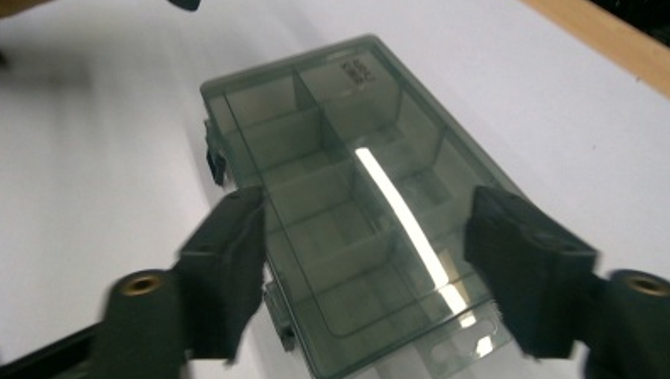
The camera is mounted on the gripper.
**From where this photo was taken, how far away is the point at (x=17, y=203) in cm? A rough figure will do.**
24 cm.

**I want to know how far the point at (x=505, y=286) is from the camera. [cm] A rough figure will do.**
The point at (x=505, y=286) sits about 8 cm away.

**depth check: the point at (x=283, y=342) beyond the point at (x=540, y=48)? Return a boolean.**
False

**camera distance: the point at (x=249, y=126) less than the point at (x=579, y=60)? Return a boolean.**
True

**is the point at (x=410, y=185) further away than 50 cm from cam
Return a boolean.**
False

